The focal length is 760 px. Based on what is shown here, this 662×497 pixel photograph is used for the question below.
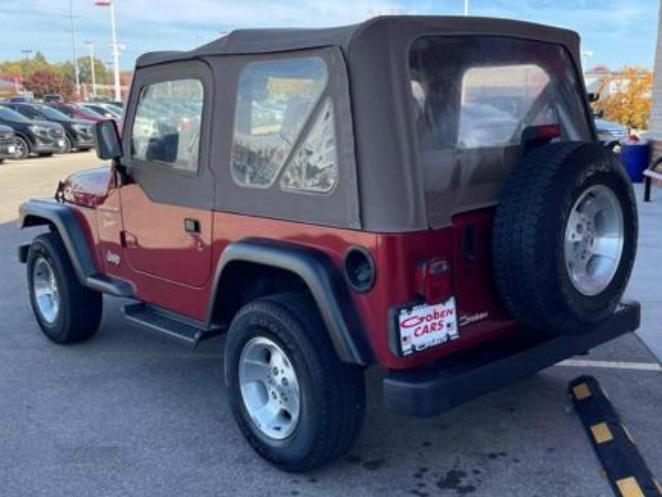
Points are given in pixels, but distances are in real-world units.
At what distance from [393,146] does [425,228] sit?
1.17ft

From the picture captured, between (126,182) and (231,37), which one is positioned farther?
(126,182)

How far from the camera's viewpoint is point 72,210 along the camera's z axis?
5.22 m

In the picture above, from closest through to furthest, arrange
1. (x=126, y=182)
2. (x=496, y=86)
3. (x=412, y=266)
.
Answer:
(x=412, y=266)
(x=496, y=86)
(x=126, y=182)

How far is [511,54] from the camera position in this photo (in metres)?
3.71

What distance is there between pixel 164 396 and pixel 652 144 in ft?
38.7

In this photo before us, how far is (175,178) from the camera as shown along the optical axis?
4172 mm

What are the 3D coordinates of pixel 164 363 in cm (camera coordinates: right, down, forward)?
(-112, 77, 516)

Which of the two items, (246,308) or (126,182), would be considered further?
(126,182)

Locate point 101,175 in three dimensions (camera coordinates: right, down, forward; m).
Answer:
(-1.48, -0.47, 4.96)

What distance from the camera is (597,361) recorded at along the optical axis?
4.96 metres

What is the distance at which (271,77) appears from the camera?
11.7 ft

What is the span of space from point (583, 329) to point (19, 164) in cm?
2059

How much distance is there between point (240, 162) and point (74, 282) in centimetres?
210

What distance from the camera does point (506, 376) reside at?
10.9ft

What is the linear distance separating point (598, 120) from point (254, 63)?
21661mm

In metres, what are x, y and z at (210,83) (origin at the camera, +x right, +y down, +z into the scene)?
(-0.61, -0.84, 3.91)

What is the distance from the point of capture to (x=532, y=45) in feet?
12.6

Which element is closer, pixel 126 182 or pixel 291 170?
pixel 291 170

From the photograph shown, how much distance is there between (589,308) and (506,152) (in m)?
0.83

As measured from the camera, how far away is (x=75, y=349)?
5.48 metres

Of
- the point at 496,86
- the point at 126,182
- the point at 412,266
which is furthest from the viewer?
the point at 126,182

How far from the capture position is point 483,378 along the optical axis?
324 centimetres
